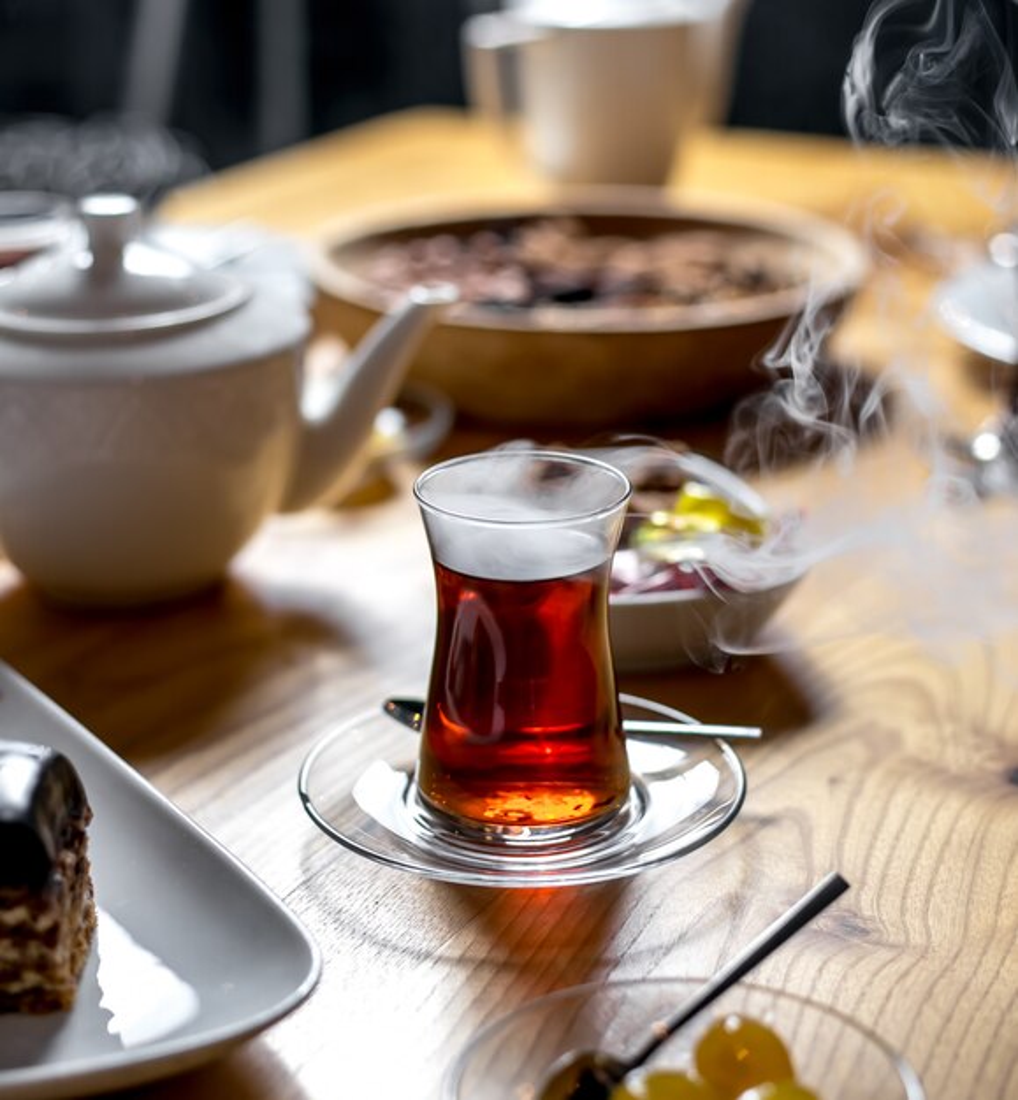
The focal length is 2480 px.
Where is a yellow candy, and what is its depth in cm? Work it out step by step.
Location: (712, 512)
Edges: (676, 498), (762, 531)
Size in pixels = sqrt((762 - 676)**2 + (531 - 498)**2) = 92 px
True size ~ 2.7 cm
Distance = focal length * true size / size in pixels = 2480 * 2.7 / 92 = 72.8 cm
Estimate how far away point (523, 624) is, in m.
0.60
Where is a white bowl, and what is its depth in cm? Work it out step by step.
Location: (700, 607)
Edges: (642, 672), (765, 501)
Size in pixels = sqrt((765 - 642)**2 + (672 - 501)**2) = 211 px
True size ~ 5.9 cm
Distance = focal length * true size / size in pixels = 2480 * 5.9 / 211 = 69.3 cm
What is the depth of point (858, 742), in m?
0.67
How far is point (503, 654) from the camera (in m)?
0.60
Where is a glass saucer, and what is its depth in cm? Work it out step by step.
Location: (435, 847)
Edges: (305, 805), (737, 809)
Size in pixels = sqrt((737 - 305)**2 + (809 - 805)**2) = 432 px
True size ~ 10.7 cm
Distance = focal length * true size / size in pixels = 2480 * 10.7 / 432 = 61.4 cm
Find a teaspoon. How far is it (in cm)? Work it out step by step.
Location: (628, 724)
Edges: (382, 707), (762, 735)
Size in pixels = sqrt((762 - 382)**2 + (735 - 707)**2) = 381 px
True size ~ 10.2 cm
Distance = focal length * true size / size in pixels = 2480 * 10.2 / 381 = 66.4 cm
